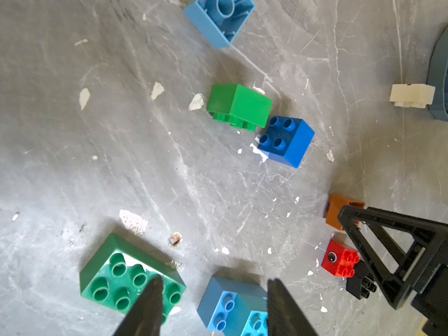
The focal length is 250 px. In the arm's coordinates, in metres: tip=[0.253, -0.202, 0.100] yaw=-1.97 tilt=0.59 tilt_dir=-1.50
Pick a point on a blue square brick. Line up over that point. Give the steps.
Blue square brick: at (220, 7)
Where the gripper would land: (142, 204)
Error right in the image ≈ 0.053 m
Error up in the image ≈ 0.119 m
Image right, in the arm's axes = (cos(yaw), sin(yaw)) = (cos(-1.97), sin(-1.97)) = (-0.389, -0.921)
Image up, in the arm's axes = (-sin(yaw), cos(yaw)) = (0.921, -0.389)
Move = error right × image right + error up × image up = 0.053 × (-0.389, -0.921) + 0.119 × (0.921, -0.389) = (0.089, -0.095) m
Target = tip + move = (0.253, -0.202) + (0.089, -0.095) = (0.342, -0.297) m
Length of the move = √(0.089² + (-0.095)²) = 0.130 m
Lined up before moving (within 0.02 m)? 0.130 ≥ 0.02, so no
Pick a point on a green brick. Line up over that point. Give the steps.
Green brick: at (237, 105)
Where the gripper would land: (142, 204)
Error right in the image ≈ 0.055 m
Error up in the image ≈ 0.061 m
Image right, in the arm's axes = (cos(yaw), sin(yaw)) = (cos(-1.97), sin(-1.97)) = (-0.389, -0.921)
Image up, in the arm's axes = (-sin(yaw), cos(yaw)) = (0.921, -0.389)
Move = error right × image right + error up × image up = 0.055 × (-0.389, -0.921) + 0.061 × (0.921, -0.389) = (0.035, -0.074) m
Target = tip + move = (0.253, -0.202) + (0.035, -0.074) = (0.288, -0.276) m
Length of the move = √(0.035² + (-0.074)²) = 0.082 m
Lined up before moving (within 0.02 m)? 0.082 ≥ 0.02, so no
